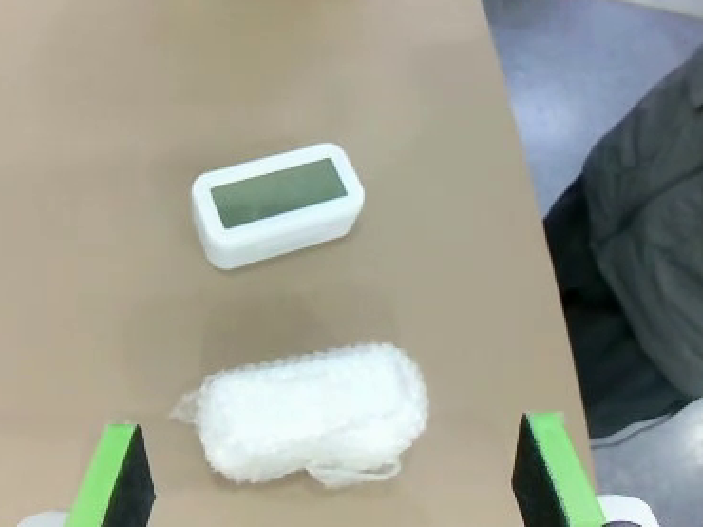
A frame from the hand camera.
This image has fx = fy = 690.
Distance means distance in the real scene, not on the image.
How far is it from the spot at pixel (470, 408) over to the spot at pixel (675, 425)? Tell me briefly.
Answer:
Around 49.2 in.
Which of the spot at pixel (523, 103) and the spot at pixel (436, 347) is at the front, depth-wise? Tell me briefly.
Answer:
The spot at pixel (436, 347) is nearer the lens.
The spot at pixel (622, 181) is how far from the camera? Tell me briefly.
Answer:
Roughly 29.1 in.
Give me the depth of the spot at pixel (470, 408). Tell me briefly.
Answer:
Its depth is about 22.0 in.
